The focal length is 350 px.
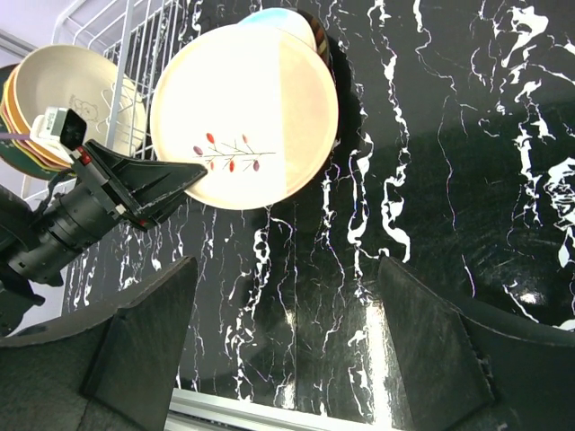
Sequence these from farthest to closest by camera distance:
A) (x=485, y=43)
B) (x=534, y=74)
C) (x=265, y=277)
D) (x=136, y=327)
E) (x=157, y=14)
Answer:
1. (x=157, y=14)
2. (x=265, y=277)
3. (x=485, y=43)
4. (x=534, y=74)
5. (x=136, y=327)

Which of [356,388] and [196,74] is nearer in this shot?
[356,388]

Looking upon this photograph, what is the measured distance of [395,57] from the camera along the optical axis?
379 millimetres

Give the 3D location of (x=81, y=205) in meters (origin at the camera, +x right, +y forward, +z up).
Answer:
(-0.210, 0.349, 0.014)

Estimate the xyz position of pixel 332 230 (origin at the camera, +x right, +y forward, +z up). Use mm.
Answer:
(45, 383, -12)

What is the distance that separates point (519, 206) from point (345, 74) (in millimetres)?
241

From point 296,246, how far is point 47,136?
0.288 m

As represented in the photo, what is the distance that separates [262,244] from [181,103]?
18.8 centimetres

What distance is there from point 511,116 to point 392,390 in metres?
0.264

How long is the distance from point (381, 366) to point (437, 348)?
0.259m

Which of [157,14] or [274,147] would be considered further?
[157,14]

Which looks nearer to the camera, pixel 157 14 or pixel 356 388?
pixel 356 388

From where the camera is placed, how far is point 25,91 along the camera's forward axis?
0.505m

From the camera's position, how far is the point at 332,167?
0.399 meters

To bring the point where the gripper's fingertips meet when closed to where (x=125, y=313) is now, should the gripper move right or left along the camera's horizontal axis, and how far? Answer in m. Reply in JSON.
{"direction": "left", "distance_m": 0.039}

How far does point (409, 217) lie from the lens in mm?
337

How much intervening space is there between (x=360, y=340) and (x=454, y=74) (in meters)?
0.273

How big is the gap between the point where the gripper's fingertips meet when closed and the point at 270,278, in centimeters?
27.7

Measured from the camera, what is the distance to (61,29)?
754 millimetres

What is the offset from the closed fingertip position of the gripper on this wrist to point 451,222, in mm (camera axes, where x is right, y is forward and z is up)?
(145, 164, 17)

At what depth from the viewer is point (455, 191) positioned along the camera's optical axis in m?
0.316

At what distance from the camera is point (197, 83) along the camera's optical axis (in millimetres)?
389

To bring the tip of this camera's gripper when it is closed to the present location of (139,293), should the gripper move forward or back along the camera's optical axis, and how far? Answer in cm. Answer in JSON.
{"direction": "back", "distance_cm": 4.8}

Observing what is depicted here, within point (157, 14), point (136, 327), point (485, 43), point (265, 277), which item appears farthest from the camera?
point (157, 14)

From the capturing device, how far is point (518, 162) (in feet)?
0.957

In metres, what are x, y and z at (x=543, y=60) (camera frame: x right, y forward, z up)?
(0.214, 0.295, 0.135)

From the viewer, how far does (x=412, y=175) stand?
342 millimetres
